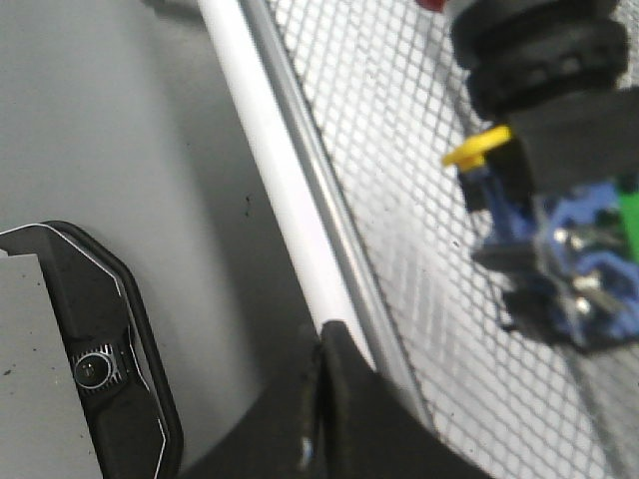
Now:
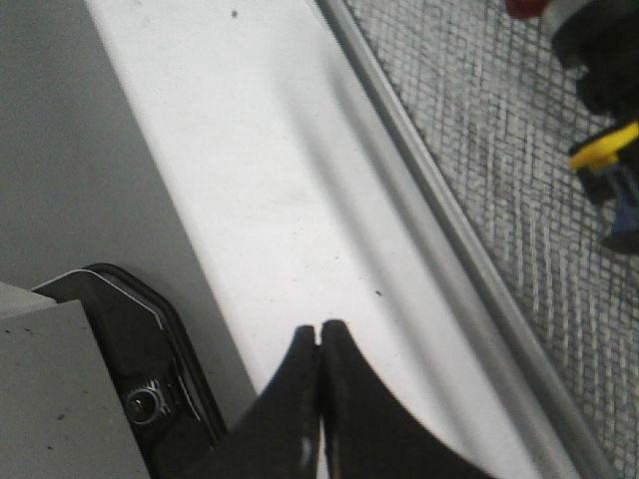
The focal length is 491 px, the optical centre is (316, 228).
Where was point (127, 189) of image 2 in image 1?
[95, 147]
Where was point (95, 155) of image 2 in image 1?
[64, 107]
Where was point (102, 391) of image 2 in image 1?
[52, 350]
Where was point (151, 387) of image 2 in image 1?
[104, 352]
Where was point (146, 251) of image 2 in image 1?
[108, 215]
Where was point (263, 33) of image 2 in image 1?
out of view
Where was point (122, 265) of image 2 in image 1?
[80, 226]
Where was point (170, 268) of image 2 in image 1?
[132, 235]
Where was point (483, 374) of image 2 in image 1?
hidden
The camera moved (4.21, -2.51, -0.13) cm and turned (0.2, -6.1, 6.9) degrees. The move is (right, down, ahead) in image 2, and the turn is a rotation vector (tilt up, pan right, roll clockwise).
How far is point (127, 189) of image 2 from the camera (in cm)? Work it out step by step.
In image 1: (95, 147)
Lens distortion: small
With the camera's turn undone = (95, 147) rotated by (-0.2, 6.1, -6.9) degrees = (148, 175)
Disparity in x = 148 - 127 = 21 px
Pixels from centre = 148 - 316 = -168 px
Depth = (focal length · move right - pixels from centre · move ahead) / disparity = (491 · 4.21 - (-168) · (-0.13)) / 21 = (2067.11 - 21.84) / 21 = 2045.27 / 21 = 97.4 cm
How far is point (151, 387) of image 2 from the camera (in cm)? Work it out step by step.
In image 1: (104, 352)
Lens distortion: small
With the camera's turn undone = (104, 352) rotated by (-0.2, 6.1, -6.9) degrees = (179, 370)
Disparity in x = 179 - 151 = 28 px
Pixels from centre = 179 - 316 = -137 px
Depth = (focal length · move right - pixels from centre · move ahead) / disparity = (491 · 4.21 - (-137) · (-0.13)) / 28 = (2067.11 - 17.81) / 28 = 2049.3 / 28 = 73.2 cm
